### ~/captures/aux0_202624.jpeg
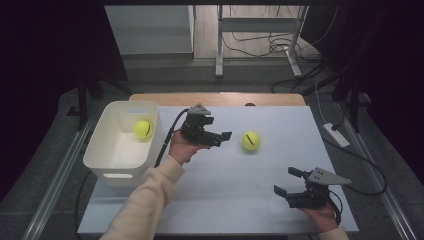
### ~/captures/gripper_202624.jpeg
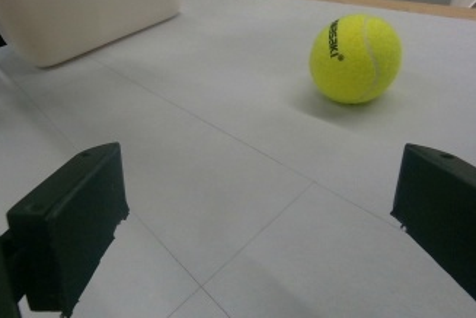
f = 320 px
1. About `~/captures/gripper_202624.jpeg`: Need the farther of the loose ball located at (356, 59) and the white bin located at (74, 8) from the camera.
the white bin
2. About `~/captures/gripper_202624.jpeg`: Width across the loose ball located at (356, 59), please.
around 0.062 m
